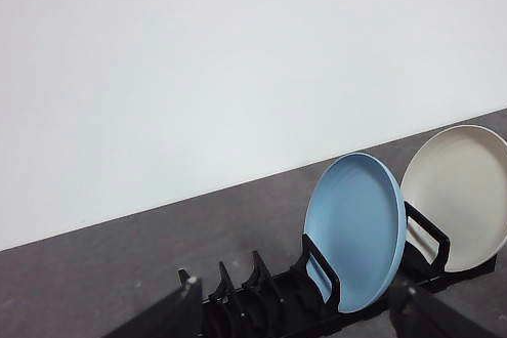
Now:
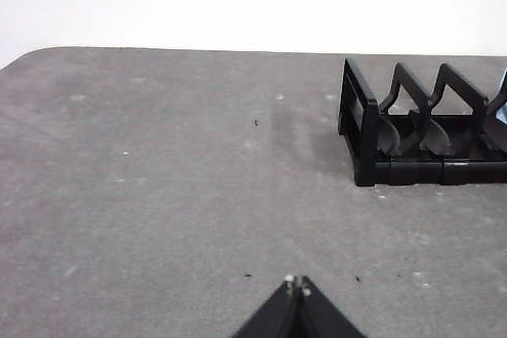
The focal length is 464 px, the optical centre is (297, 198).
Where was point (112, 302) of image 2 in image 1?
out of view
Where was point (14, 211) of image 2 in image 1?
out of view
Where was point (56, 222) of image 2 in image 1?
out of view
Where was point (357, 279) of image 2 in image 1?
out of view
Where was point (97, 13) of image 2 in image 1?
out of view
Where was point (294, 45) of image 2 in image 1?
[143, 204]
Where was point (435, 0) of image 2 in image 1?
[250, 139]
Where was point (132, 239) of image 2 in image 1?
out of view
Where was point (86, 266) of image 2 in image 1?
out of view
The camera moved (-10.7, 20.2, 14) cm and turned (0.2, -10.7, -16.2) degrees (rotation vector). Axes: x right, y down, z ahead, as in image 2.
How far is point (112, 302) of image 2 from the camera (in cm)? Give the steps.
Same point in image 1: out of view, so can't triangulate
Depth by eye: about 28.1 cm
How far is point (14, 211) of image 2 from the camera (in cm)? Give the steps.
Same point in image 1: out of view, so can't triangulate
Depth by eye: about 35.4 cm
